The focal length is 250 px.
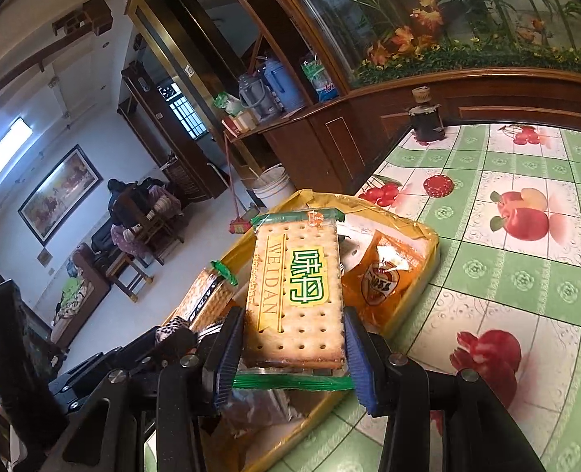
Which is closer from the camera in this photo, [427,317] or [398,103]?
[427,317]

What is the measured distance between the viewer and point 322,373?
0.100 meters

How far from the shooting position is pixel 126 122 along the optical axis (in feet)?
12.210

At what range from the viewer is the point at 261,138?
6.409 feet

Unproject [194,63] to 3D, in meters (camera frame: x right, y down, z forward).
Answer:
(-0.741, -1.349, 1.528)

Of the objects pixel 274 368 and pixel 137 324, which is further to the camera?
pixel 137 324

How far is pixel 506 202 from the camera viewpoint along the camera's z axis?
0.665 ft

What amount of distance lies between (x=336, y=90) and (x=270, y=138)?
55.6 cm

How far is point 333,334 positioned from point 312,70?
140.5cm

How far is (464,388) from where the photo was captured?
54mm

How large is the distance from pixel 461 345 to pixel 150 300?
272.1 cm

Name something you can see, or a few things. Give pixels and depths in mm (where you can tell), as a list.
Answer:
- green-and-white fruit-print cloth (510, 292)
- small dark bottle (425, 117): 353 mm
- WEIDAN cracker pack (294, 288): 120 mm
- yellow tray (428, 260): 176 mm

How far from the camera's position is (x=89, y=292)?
3.130 m

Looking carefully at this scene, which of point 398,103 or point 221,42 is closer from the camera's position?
point 398,103

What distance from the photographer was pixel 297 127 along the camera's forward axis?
4.338 feet

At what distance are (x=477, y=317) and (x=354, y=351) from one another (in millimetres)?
137

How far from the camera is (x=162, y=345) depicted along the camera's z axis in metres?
0.143

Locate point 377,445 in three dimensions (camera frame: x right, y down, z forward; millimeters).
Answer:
(59, 142, 121)
